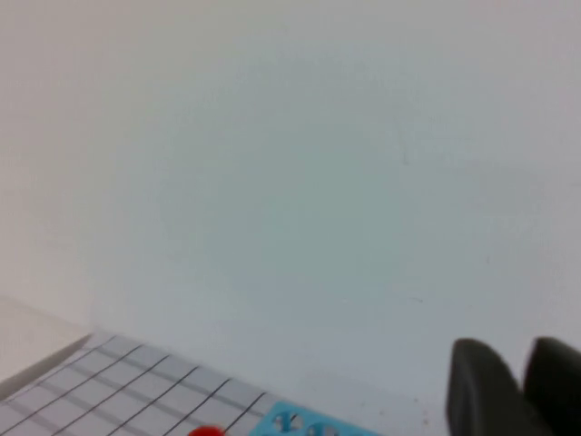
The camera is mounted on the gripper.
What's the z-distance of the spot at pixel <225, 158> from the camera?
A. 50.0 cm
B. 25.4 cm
A.
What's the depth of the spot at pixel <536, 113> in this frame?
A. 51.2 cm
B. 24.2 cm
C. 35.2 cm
C.
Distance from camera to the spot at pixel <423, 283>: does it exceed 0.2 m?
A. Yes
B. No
A.
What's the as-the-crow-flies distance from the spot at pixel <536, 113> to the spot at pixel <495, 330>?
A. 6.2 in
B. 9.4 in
A.
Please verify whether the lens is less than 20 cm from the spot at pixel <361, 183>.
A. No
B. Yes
A.
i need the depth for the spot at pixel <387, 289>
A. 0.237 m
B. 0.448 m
B.
